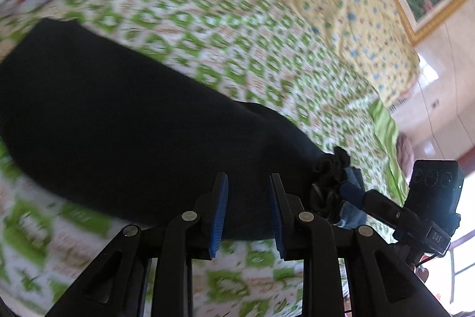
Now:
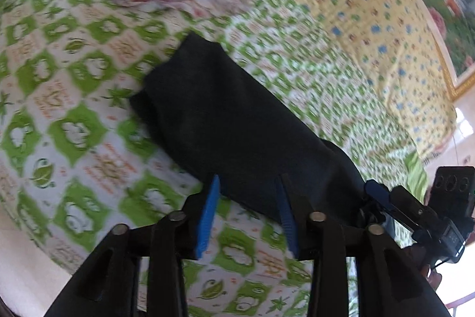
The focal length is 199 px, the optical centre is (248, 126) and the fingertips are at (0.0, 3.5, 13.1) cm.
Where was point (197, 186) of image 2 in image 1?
[65, 203]
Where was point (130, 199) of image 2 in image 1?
[9, 229]
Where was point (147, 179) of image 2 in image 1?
[19, 204]
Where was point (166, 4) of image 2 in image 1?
out of view
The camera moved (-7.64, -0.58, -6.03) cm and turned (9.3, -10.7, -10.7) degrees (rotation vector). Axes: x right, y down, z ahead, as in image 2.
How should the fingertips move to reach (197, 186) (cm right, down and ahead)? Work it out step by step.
Same point in image 1: (65, 203)
Lens distortion: too large to triangulate
Depth by eye: about 16.0 cm
Right of the camera: about -4.3 cm
Down from the camera: about 5.1 cm
From the fingertips = (right, down, depth) - fingertips = (-4.3, 5.1, 16.0) - (0.0, 3.5, 13.1) = (-4.3, 1.6, 2.9) cm
Between the fingers? no
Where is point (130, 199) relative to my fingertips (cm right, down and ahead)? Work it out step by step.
Same point in image 1: (9, 229)
Lens distortion: too large to triangulate
Depth by eye: about 11.8 cm
Right of the camera: about -8.4 cm
Down from the camera: about 5.2 cm
From the fingertips = (right, down, depth) - fingertips = (-8.4, 5.2, 11.8) - (0.0, 3.5, 13.1) = (-8.4, 1.7, -1.3) cm
Between the fingers? no
